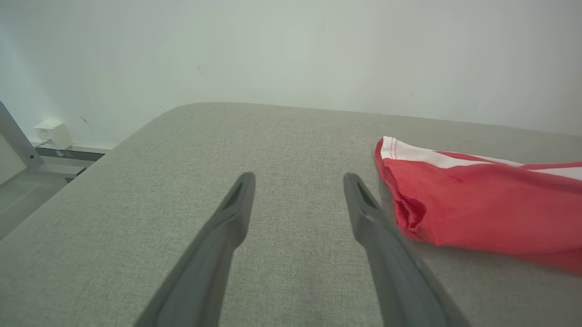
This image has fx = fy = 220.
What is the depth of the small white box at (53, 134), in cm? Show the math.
Physical size ≈ 10.8 cm
Edge pixels: (47, 122), (60, 149)
Size in pixels = √((60 - 47)² + (149 - 122)²) = 30 px
Distance from the camera = focal length × physical size / size in pixels = 220 × 10.8 / 30 = 79.2 cm
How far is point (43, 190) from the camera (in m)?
0.699
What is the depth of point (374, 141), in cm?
32.8
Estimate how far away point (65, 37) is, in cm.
60.3
